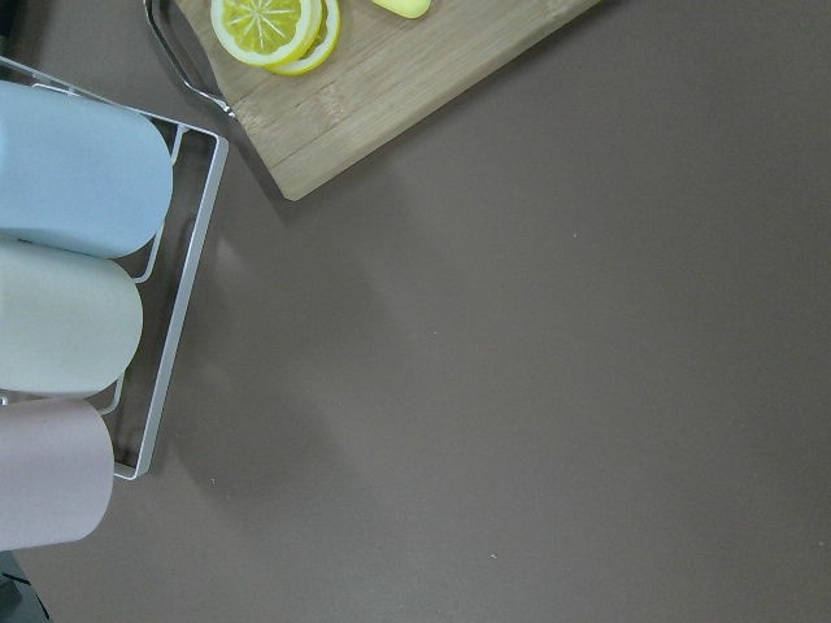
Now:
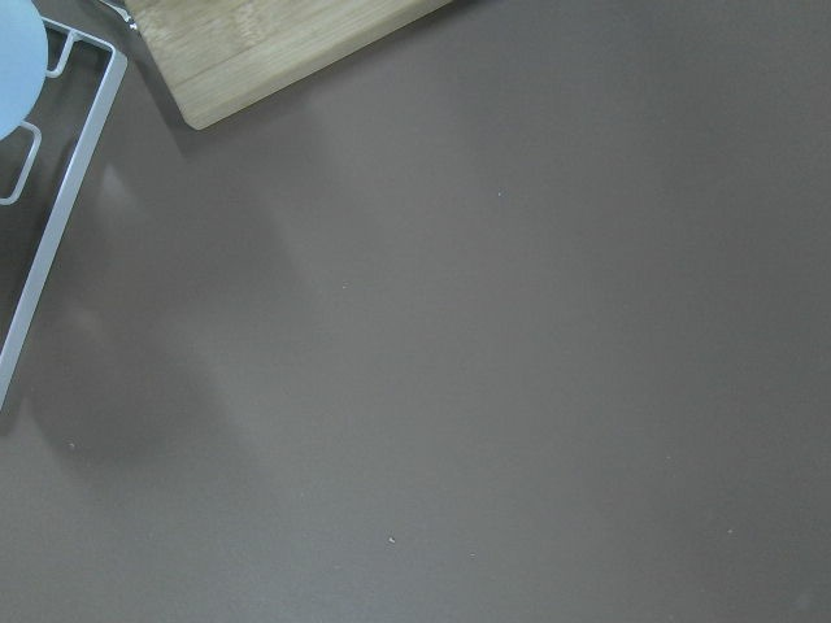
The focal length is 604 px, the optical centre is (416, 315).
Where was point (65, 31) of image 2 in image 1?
[175, 125]
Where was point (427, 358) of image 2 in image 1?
[515, 391]
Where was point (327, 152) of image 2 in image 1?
[410, 209]
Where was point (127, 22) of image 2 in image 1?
[226, 112]
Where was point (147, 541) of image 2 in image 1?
[281, 560]
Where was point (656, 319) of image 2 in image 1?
[735, 343]
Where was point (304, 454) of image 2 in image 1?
[410, 481]
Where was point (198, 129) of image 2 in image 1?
[294, 200]
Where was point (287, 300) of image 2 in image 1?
[385, 346]
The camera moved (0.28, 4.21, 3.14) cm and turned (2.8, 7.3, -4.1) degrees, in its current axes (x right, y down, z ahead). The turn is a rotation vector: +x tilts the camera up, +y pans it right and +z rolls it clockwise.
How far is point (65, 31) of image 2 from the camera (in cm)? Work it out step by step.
Same point in image 1: (175, 125)
Lens distortion: small
With the camera's turn undone = (175, 125) rotated by (-2.8, -7.3, 4.1) degrees = (99, 126)
Shift in y = 126 - 31 = 95 px
Pixels from centre = 126 - 315 = -189 px
Depth = (focal length × move down - pixels from centre × move ahead) / shift = (604 × 4.21 - (-189) × 3.14) / 95 = (2542.84 - (-593.46)) / 95 = 3136.3 / 95 = 33.0 cm
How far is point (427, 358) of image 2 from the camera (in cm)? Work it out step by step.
Same point in image 1: (515, 391)
Lens distortion: small
With the camera's turn undone = (515, 391) rotated by (-2.8, -7.3, 4.1) degrees = (431, 424)
Shift in y = 424 - 358 = 66 px
Pixels from centre = 424 - 315 = 109 px
Depth = (focal length × move down - pixels from centre × move ahead) / shift = (604 × 4.21 - 109 × 3.14) / 66 = (2542.84 - 342.26) / 66 = 2200.58 / 66 = 33.3 cm
